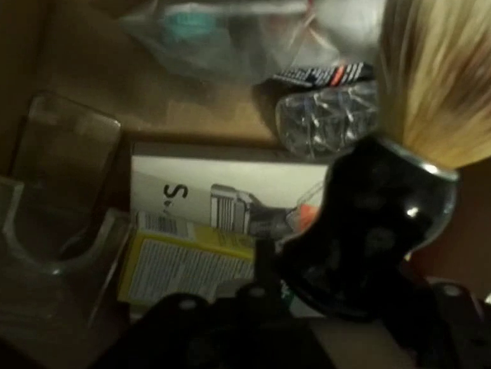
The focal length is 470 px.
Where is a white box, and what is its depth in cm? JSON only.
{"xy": [241, 190], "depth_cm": 27.0}
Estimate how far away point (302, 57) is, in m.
0.246
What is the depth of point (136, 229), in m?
0.252
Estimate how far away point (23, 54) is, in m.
0.217
